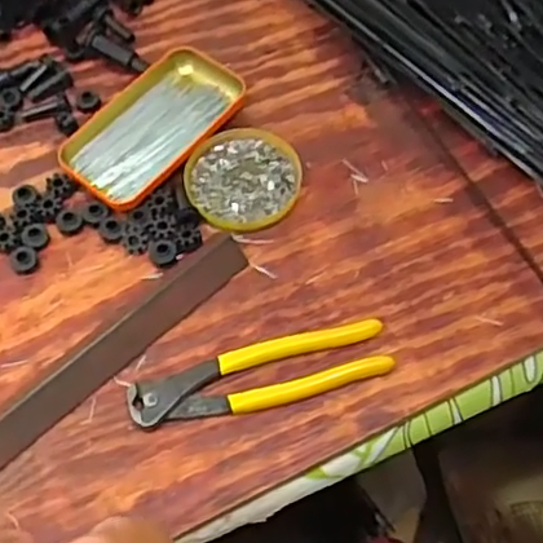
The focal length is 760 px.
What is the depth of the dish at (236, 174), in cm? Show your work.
Edges: (183, 180), (302, 180)
Actual size parallel to the image plane ≈ 8.6 cm
Apparent size = 302 - 183 = 119 px
Depth = focal length × actual size / apparent size = 760 × 8.6 / 119 = 54.9 cm
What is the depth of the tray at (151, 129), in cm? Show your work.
Edges: (84, 189), (222, 64)
Actual size parallel to the image plane ≈ 14.0 cm
Apparent size = √((222 - 84)² + (189 - 64)²) = 186 px
Depth = focal length × actual size / apparent size = 760 × 14.0 / 186 = 57.2 cm
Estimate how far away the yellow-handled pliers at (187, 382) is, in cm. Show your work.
Edges: (132, 421), (392, 357)
Actual size parallel to the image plane ≈ 16.8 cm
Apparent size = √((392 - 132)² + (421 - 357)²) = 268 px
Depth = focal length × actual size / apparent size = 760 × 16.8 / 268 = 47.6 cm
